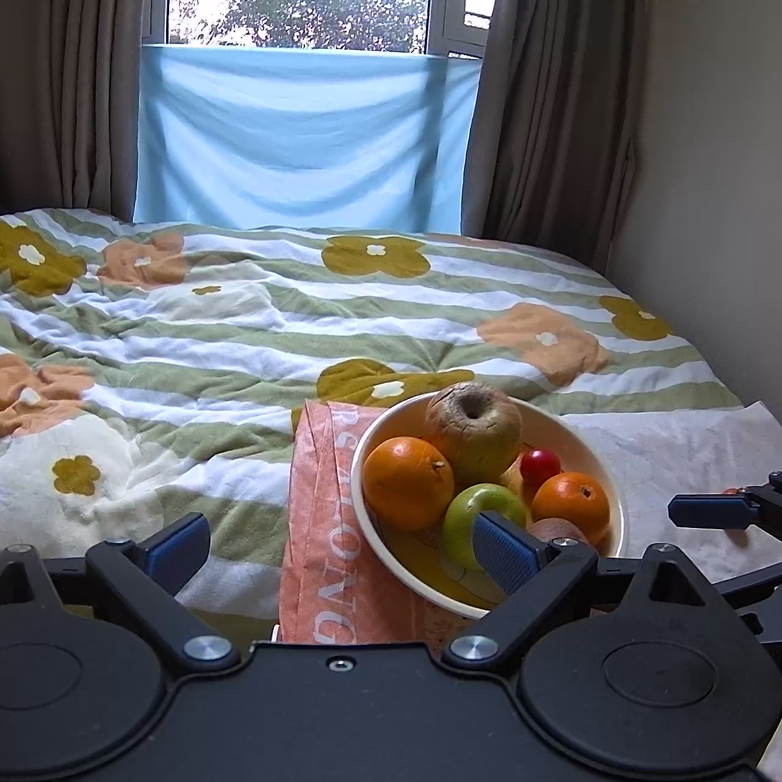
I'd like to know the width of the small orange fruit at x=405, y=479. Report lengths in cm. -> approximately 5.4 cm
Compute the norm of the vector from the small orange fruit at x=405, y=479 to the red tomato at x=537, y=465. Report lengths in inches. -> approximately 4.7 in
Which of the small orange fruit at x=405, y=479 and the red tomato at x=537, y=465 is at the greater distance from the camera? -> the red tomato
